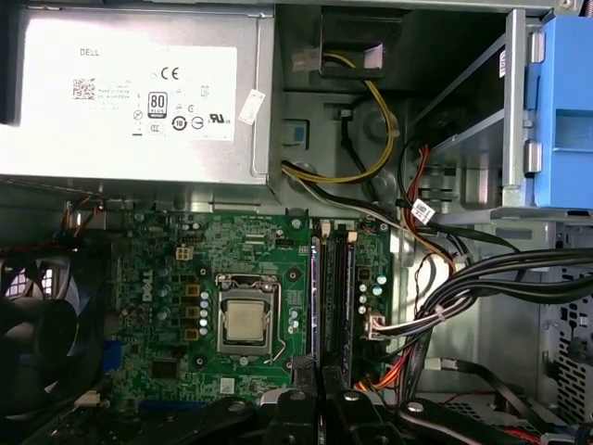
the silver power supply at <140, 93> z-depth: 6.5 in.
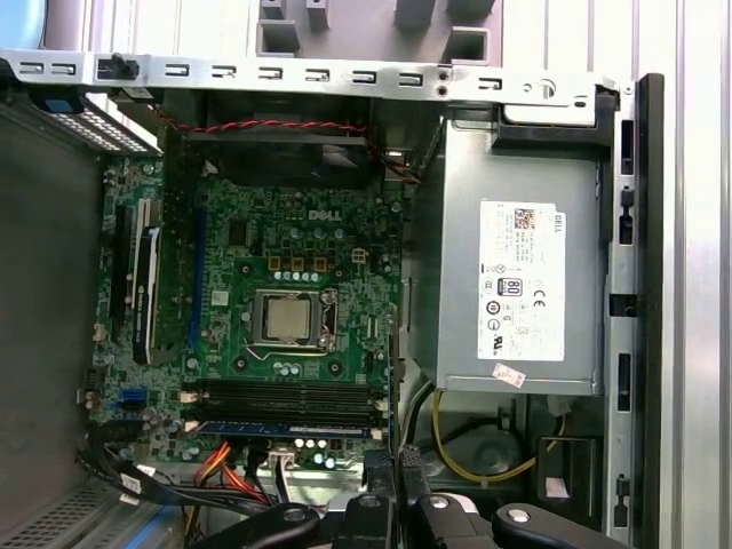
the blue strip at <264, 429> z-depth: 13.2 in.
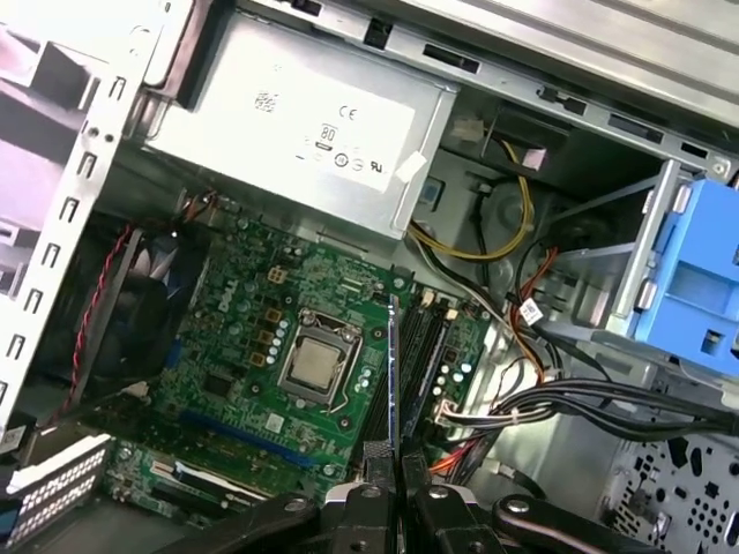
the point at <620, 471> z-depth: 14.6 in.
